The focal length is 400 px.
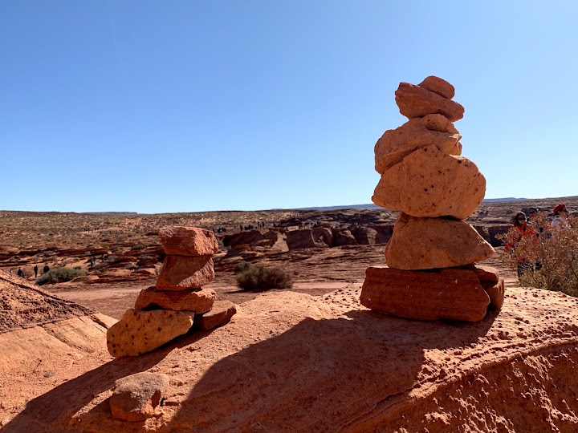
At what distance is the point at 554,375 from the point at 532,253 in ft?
15.5

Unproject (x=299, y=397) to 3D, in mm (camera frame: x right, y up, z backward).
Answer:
(101, -1831, -4051)

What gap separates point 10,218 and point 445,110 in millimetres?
77178

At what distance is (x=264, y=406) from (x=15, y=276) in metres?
6.91

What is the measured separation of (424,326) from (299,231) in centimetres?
2510

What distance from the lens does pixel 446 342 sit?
5.18 meters

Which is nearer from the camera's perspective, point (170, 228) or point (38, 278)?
point (170, 228)

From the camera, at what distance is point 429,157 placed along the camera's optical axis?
5.95 meters

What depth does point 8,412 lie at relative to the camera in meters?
4.64

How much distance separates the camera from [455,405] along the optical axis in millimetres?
4359

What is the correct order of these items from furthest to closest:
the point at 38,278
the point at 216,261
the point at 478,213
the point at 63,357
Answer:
the point at 478,213
the point at 216,261
the point at 38,278
the point at 63,357

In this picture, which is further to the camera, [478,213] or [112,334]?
[478,213]

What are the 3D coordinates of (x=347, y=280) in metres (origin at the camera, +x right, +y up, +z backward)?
(2.42, -2.66, -16.67)

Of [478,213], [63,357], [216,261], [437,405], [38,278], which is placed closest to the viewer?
[437,405]

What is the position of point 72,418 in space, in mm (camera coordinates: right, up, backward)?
(-2186, -2048, -4047)

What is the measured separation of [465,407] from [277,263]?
722 inches

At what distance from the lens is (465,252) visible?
5973 mm

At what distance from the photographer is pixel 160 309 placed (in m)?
5.43

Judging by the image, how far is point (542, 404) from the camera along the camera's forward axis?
481 centimetres

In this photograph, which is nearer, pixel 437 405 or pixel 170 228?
pixel 437 405

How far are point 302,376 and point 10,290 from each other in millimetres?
6201

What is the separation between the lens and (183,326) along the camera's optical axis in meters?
5.35

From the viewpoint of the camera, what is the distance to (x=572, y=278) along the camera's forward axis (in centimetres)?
914
